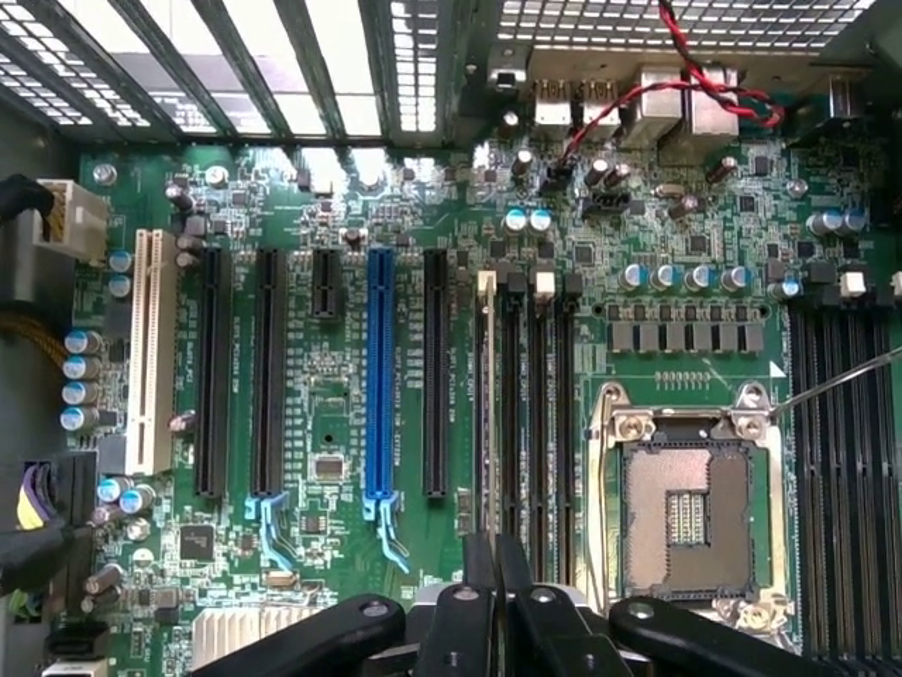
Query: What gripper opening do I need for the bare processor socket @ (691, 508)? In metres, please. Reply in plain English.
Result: roughly 0.05m
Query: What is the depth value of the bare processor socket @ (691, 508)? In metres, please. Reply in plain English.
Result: 0.21m.
